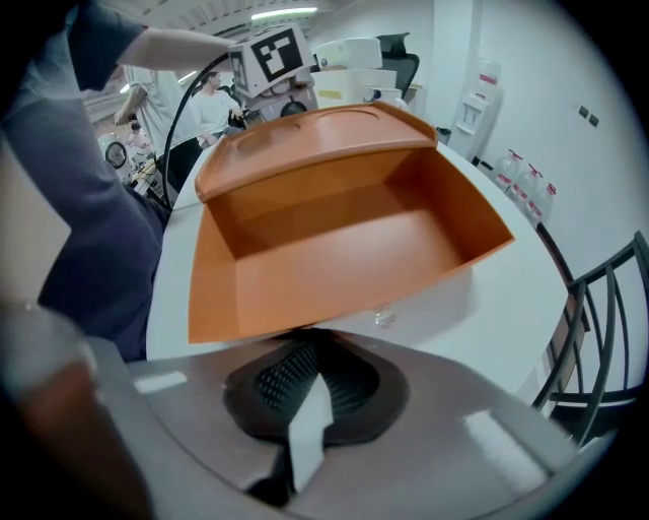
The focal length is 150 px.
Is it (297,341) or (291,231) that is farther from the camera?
(291,231)

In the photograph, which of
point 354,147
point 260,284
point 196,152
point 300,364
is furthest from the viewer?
point 196,152

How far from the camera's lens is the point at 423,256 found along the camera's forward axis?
12.6 centimetres

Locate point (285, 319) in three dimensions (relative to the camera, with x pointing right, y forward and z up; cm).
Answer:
(-3.1, 11.9, -5.2)

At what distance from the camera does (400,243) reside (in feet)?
0.441

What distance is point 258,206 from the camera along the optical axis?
0.521 ft

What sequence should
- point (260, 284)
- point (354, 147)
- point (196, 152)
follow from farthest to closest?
point (196, 152)
point (260, 284)
point (354, 147)

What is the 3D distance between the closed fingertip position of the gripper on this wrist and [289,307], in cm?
2.9

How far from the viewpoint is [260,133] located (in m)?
0.152

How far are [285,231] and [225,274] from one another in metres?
0.072

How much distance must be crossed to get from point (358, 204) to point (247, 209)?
12.3cm

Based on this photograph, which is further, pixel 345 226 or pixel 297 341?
pixel 345 226

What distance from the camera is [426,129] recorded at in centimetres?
10.6

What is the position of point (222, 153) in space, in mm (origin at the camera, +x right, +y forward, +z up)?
(-119, 141, 122)

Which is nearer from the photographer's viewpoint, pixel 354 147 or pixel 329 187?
pixel 354 147

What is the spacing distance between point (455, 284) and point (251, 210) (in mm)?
226

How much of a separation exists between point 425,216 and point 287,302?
0.532ft

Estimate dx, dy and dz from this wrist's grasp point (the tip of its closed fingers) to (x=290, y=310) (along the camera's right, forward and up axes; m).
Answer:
(-0.020, 0.015, 0.009)

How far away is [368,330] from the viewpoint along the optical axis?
0.113 meters

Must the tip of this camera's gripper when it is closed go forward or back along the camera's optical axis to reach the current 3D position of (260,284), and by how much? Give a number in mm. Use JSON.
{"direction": "forward", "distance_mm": 27}

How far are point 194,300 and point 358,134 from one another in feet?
0.617

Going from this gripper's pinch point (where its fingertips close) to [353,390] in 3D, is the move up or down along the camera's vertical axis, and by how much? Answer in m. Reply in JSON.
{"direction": "down", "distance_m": 0.019}

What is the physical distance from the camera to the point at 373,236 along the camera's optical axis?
0.461 feet

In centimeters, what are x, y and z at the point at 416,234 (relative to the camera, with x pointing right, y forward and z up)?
(9.1, 13.6, 2.2)

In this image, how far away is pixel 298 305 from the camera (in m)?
0.123

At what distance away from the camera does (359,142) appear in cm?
10.9

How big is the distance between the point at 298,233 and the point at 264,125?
0.513 ft
